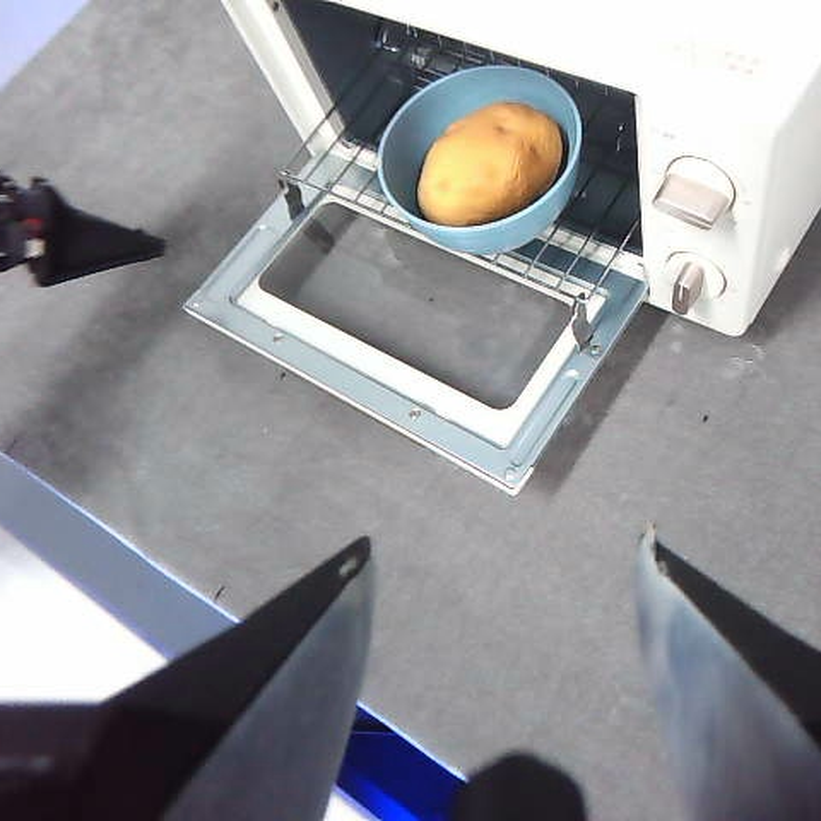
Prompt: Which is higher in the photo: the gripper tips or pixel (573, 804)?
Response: The gripper tips

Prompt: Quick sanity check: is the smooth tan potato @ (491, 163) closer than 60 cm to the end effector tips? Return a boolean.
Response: True

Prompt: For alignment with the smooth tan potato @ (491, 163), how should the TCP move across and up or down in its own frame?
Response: Left: 0.7 cm, up: 4.4 cm

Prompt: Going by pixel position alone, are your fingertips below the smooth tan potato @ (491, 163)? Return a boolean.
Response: True

